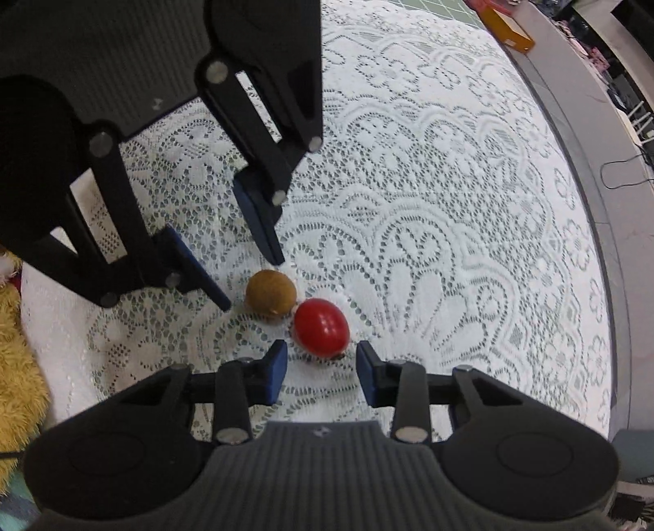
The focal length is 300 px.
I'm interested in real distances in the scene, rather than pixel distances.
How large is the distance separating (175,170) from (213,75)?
0.446ft

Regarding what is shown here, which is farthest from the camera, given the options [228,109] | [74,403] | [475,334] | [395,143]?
[395,143]

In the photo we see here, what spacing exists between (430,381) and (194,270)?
98 mm

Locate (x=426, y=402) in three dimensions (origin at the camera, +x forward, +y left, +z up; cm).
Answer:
(7.3, -2.7, -3.4)

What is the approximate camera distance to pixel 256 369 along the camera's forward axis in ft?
0.341

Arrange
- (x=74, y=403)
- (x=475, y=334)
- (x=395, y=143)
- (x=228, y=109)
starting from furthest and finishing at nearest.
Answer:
(x=395, y=143) > (x=475, y=334) > (x=74, y=403) > (x=228, y=109)

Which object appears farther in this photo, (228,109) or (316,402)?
(316,402)

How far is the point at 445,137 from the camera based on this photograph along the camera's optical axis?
9.53 inches

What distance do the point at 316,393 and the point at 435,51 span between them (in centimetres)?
38.6

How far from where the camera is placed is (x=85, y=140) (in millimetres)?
59

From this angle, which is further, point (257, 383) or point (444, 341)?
point (444, 341)

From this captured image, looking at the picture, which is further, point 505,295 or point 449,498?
point 505,295

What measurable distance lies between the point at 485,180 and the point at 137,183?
28.7cm

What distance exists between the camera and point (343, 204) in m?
0.206

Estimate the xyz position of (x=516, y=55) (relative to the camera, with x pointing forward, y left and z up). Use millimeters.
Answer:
(1108, -1082, 1225)

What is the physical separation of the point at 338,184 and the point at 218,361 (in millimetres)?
143

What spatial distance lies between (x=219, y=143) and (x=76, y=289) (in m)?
0.158

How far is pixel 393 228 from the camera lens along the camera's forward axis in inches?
8.27

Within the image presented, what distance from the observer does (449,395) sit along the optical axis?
84mm

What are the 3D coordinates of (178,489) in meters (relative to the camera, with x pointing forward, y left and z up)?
(0.036, 0.023, -0.034)

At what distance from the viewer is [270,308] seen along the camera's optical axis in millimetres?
167

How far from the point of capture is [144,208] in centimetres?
17.9

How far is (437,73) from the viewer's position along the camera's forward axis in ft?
0.877
